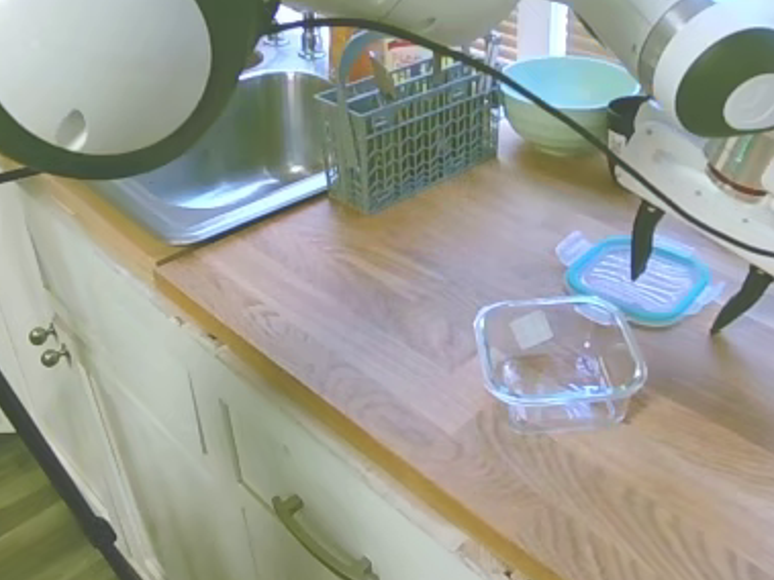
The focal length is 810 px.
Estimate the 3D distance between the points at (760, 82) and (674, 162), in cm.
17.8
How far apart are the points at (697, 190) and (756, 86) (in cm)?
17.8
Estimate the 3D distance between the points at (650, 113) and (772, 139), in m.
0.125
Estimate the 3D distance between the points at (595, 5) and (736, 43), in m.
0.119
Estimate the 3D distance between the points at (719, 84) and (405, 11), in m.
0.225
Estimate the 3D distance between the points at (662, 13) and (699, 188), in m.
0.191
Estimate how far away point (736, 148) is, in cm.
60.5
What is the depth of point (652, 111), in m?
0.685
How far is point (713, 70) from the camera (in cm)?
49.8
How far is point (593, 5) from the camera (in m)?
0.576
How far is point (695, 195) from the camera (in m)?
0.676
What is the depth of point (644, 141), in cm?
68.6
